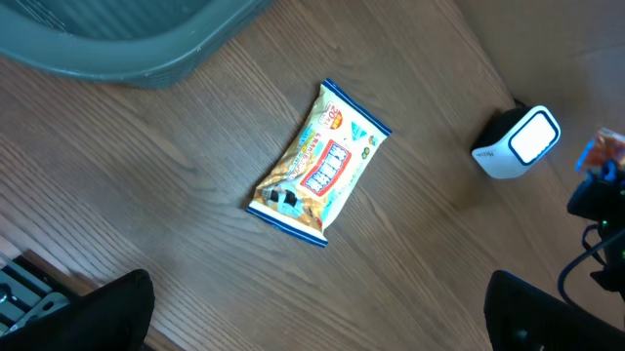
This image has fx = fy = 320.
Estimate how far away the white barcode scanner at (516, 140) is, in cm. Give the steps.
Actual size ≈ 10.7 cm
Endpoints: (495, 118), (536, 161)
Size in the image = sqrt((536 - 495)^2 + (161 - 118)^2) = 59 px
Depth = focal length * actual size / size in the image = 320 * 10.7 / 59 = 58.0 cm
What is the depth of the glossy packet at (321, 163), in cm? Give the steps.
Actual size ≈ 21.6 cm
Endpoints: (283, 230), (356, 104)
Size in the image = sqrt((356 - 283)^2 + (230 - 104)^2) = 146 px
Depth = focal length * actual size / size in the image = 320 * 21.6 / 146 = 47.3 cm
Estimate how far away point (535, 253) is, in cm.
68.5
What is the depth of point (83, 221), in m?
0.379
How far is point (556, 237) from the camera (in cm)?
71.0
